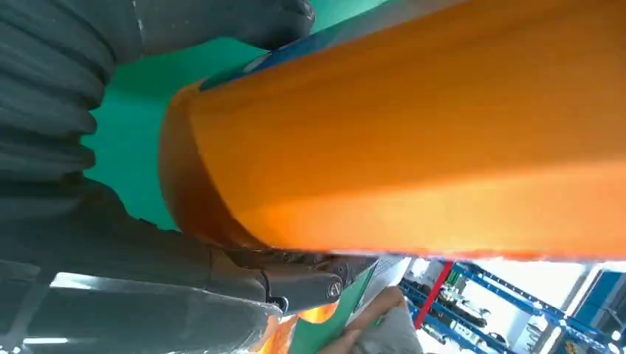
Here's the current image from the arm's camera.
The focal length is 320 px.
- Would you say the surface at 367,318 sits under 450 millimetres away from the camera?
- No.
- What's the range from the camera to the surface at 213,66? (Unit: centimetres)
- 23.2 centimetres.
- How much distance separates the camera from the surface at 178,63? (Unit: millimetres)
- 209 millimetres.
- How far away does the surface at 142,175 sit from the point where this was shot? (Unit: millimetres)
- 220 millimetres.
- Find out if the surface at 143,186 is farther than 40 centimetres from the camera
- No.
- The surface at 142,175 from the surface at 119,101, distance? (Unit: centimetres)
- 5.4 centimetres.
